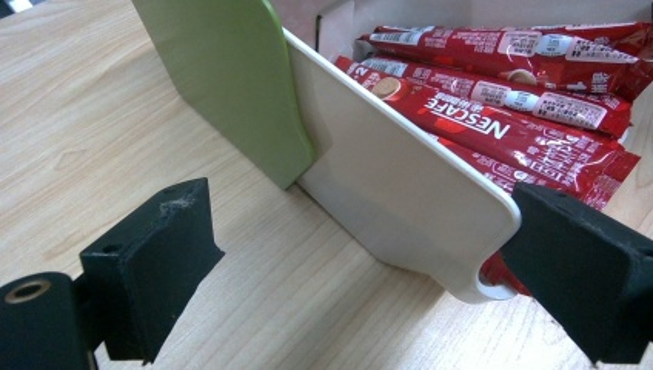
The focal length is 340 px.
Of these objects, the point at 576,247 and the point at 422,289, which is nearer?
the point at 576,247

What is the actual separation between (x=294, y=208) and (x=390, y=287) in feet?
0.24

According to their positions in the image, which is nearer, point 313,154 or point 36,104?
point 313,154

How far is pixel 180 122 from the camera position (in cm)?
23.8

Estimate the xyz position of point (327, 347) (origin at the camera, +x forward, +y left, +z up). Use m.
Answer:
(0.168, 0.000, -0.082)

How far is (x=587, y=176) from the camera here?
4.30 inches

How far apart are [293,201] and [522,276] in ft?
0.48

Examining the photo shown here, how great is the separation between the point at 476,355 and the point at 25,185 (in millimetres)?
284

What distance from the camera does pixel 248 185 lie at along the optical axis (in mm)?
213

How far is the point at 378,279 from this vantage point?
0.18 m

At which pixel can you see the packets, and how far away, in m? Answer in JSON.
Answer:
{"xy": [495, 116], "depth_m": 0.151}

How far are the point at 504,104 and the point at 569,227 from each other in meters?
0.11

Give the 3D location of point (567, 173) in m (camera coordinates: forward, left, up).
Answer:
(0.110, -0.080, 0.004)

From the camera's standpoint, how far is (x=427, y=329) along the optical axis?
17.1 centimetres

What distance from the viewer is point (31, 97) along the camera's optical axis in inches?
9.85

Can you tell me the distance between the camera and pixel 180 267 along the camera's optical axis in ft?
0.26

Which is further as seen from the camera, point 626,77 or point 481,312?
point 481,312

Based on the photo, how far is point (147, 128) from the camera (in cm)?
23.5
